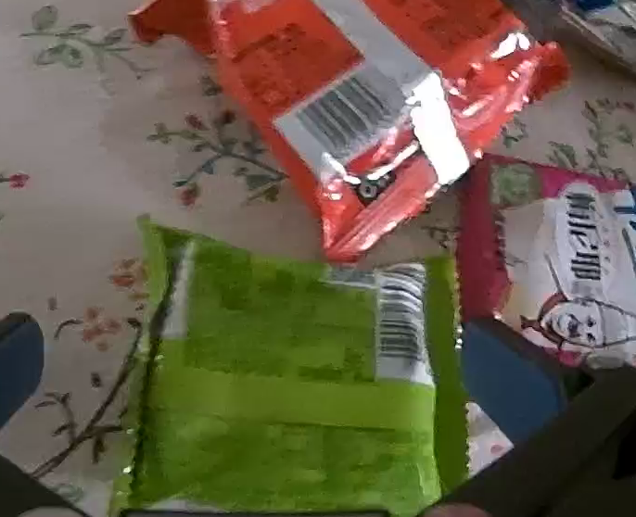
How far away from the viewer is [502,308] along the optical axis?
17.2cm

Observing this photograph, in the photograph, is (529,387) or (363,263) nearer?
(529,387)

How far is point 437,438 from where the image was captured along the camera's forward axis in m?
0.160

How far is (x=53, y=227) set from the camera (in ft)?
0.562

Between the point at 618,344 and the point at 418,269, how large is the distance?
0.058m

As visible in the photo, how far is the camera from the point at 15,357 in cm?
11.9

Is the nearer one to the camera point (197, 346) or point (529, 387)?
point (529, 387)

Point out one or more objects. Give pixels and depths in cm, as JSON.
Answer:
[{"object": "orange packet", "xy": [344, 65], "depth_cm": 17.2}, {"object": "floral-cloth table", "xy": [3, 19], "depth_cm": 19.5}, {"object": "pink-white packet", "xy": [604, 268], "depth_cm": 17.9}, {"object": "green packet", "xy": [288, 388], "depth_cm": 15.2}]

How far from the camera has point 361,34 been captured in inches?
6.86

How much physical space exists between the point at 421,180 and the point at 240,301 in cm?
6.1

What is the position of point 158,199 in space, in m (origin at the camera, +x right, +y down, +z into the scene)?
(-0.042, -0.015, 0.180)

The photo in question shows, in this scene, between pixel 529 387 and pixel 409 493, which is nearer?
pixel 529 387

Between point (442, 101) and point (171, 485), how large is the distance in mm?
114

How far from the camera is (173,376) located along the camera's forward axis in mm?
146

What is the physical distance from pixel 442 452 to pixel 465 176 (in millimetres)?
78

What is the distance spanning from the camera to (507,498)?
0.070m

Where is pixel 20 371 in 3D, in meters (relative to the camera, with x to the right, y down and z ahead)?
(-0.056, 0.023, 0.122)

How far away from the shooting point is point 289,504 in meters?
0.145
